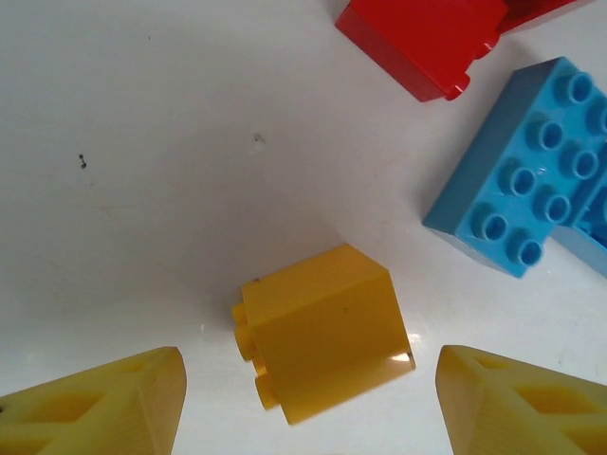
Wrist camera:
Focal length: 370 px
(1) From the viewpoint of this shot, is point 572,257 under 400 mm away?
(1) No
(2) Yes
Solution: (2)
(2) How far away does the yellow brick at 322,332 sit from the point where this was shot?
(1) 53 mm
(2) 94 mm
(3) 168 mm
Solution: (2)
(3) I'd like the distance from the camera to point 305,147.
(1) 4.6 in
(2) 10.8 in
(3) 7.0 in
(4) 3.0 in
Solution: (1)
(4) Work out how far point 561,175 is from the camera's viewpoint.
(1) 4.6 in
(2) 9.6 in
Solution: (1)
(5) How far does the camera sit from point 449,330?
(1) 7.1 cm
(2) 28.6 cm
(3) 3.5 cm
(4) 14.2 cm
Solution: (4)
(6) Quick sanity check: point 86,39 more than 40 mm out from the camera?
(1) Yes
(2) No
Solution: (1)
